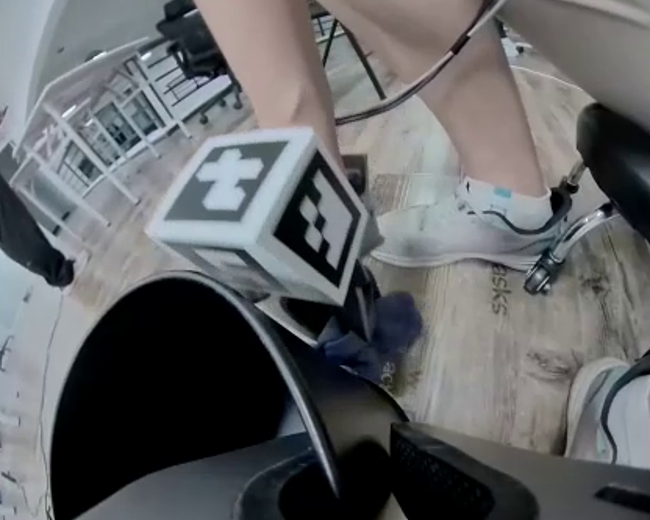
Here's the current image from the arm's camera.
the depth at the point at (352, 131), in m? roughly 0.724 m
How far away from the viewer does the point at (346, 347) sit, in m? roughly 0.187 m
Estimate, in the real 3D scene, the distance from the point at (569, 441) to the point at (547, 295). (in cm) roughly 20.5 cm
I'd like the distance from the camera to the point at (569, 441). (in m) roughly 0.118 m
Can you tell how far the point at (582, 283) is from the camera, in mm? roughly 229 mm
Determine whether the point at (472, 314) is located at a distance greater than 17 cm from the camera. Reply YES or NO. YES
